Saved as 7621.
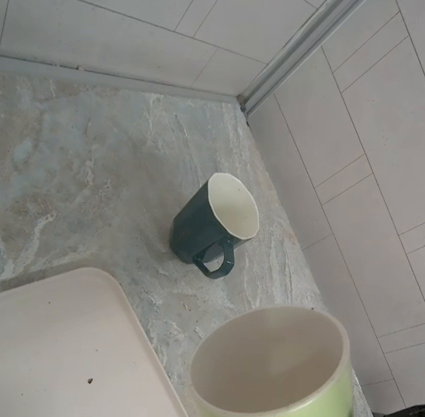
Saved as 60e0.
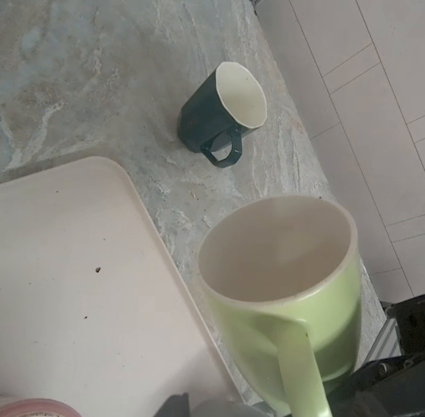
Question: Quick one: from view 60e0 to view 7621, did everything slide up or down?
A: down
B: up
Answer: A

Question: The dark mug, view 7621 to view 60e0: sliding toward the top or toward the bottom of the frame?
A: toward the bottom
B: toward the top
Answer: B

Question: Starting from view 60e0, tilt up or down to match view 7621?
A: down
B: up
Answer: B

